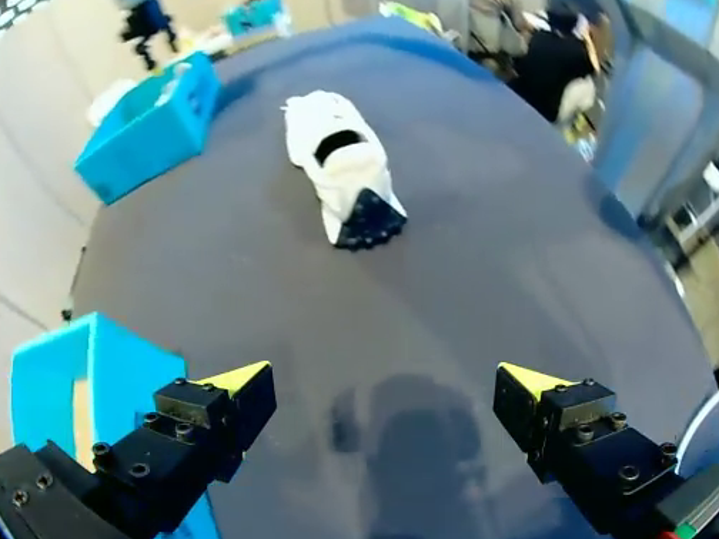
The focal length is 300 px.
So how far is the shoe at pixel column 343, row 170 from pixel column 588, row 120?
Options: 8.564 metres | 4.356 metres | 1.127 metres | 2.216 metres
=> 2.216 metres
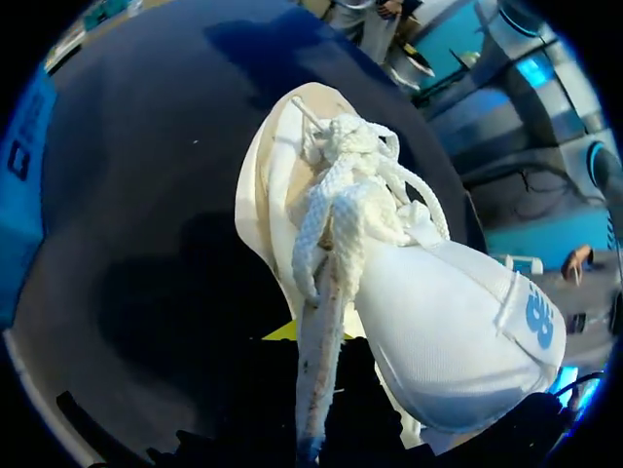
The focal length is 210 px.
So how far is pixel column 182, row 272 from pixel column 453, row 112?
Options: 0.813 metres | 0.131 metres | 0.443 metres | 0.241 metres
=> 0.813 metres
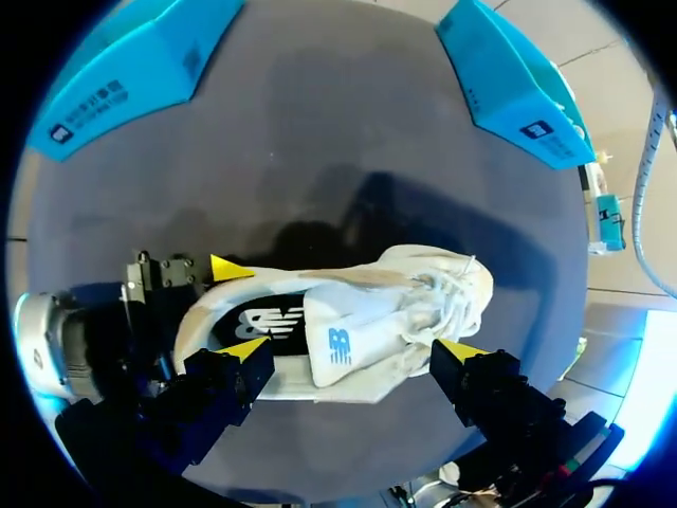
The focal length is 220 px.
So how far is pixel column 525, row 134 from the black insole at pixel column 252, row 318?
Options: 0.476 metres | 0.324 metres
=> 0.476 metres
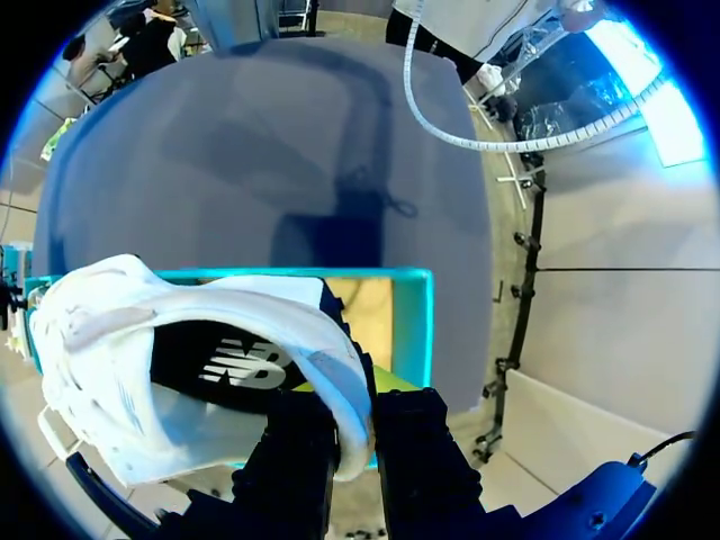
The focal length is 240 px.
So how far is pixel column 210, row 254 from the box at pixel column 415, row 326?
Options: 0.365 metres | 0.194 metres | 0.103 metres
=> 0.365 metres
